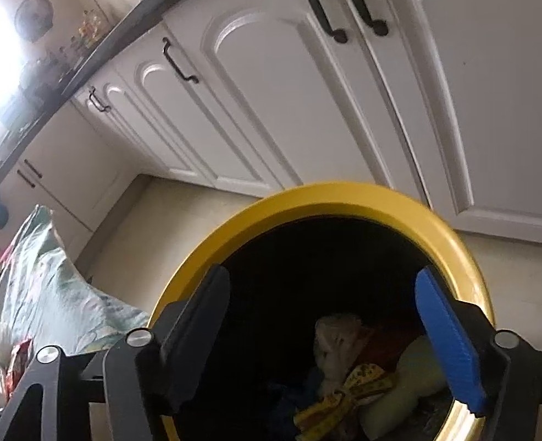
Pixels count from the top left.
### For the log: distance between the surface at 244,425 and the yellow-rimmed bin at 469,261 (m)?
~0.263 metres.

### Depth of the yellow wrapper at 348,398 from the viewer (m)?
~0.339 metres.

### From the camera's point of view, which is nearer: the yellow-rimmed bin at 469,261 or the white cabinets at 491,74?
The yellow-rimmed bin.

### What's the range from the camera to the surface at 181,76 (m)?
~0.668 metres.

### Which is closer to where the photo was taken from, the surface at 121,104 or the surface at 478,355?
The surface at 478,355.

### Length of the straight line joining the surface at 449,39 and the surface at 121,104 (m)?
~1.124 metres.

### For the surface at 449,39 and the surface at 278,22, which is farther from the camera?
The surface at 278,22.

